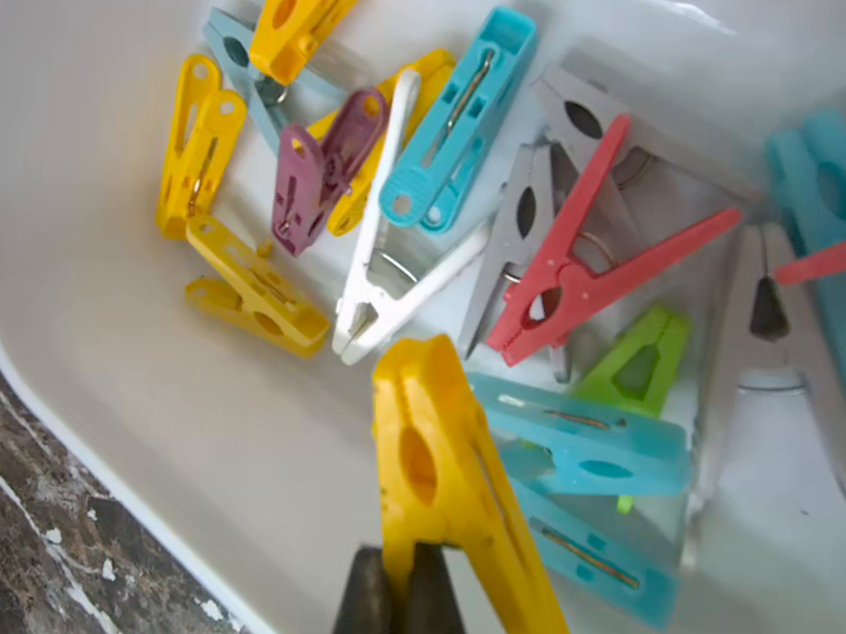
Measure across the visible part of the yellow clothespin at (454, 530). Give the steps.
True span ≈ 2.3 cm
Endpoints: (383, 558), (518, 506)
Apparent span = √((518 − 383)² + (558 − 506)²) = 145 px
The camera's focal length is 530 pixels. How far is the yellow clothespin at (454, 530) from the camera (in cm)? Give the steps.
Distance from the camera = focal length × true span / apparent span = 530 × 2.3 / 145 = 8.4 cm
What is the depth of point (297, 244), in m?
0.162
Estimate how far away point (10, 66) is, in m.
0.137
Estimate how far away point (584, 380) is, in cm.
13.4
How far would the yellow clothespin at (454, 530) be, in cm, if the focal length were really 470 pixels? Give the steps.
Distance from the camera = focal length × true span / apparent span = 470 × 2.3 / 145 = 7.5 cm
